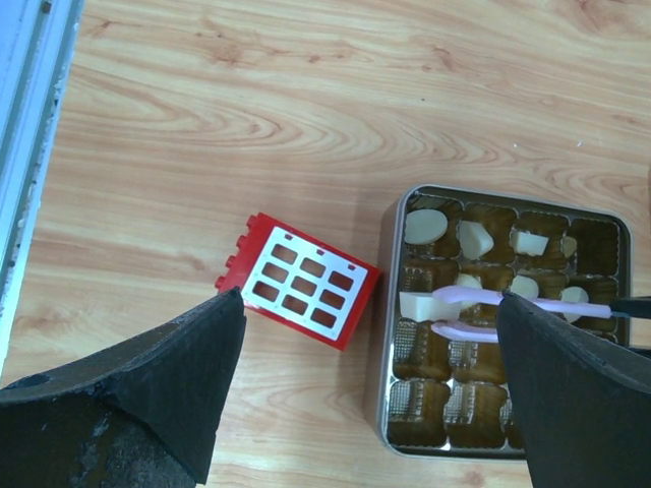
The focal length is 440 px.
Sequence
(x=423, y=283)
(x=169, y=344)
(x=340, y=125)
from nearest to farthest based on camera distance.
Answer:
(x=169, y=344) < (x=423, y=283) < (x=340, y=125)

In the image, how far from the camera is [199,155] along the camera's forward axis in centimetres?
34.8

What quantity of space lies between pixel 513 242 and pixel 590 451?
26.7 cm

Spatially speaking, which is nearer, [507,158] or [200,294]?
[200,294]

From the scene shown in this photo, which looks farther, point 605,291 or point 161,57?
point 161,57

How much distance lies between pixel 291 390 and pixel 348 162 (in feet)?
0.60

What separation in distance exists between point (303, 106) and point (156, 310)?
7.59 inches

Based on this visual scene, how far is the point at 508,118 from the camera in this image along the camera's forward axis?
374 millimetres

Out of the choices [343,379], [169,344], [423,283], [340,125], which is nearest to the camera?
[169,344]

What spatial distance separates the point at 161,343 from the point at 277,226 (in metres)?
0.22

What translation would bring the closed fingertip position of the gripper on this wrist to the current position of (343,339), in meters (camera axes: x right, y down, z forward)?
(-0.002, 0.048, 0.159)

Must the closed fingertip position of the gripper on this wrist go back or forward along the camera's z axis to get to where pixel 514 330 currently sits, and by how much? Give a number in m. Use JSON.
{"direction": "back", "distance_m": 0.022}

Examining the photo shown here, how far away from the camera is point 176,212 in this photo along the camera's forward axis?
0.34 meters

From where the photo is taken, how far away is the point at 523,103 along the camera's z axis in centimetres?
37.7

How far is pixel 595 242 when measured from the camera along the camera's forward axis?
32.8 cm

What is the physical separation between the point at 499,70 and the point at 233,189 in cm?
25.5

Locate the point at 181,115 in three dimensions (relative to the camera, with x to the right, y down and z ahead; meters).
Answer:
(-0.109, -0.099, 0.351)

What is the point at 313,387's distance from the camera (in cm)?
33.2

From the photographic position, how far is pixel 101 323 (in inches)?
12.90

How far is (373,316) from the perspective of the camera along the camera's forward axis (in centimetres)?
33.4

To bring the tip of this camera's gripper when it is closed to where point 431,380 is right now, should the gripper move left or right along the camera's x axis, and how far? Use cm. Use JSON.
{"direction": "right", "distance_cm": 5.9}

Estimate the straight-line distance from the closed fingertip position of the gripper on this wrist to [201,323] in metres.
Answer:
0.06

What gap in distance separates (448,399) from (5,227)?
0.35m

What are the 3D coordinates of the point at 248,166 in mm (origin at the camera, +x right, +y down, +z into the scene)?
(-58, -60, 350)

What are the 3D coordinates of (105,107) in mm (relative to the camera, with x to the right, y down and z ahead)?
(-163, -102, 348)

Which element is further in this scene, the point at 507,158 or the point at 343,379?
the point at 507,158

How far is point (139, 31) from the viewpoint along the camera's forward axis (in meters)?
0.36
